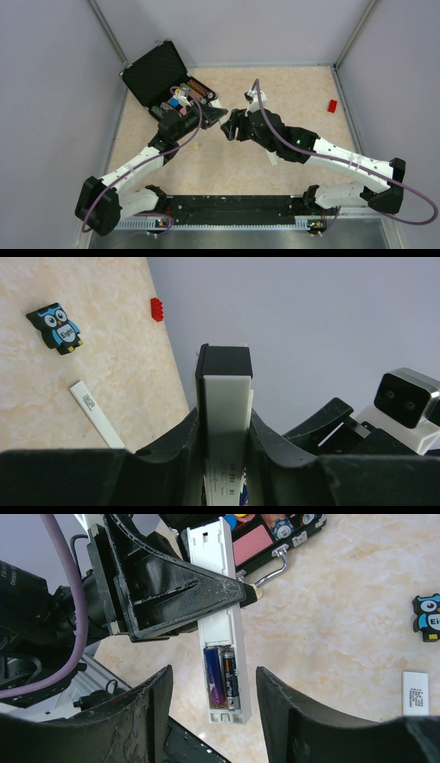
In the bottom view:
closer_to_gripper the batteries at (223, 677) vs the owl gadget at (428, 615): The batteries
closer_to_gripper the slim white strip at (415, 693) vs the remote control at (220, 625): The remote control
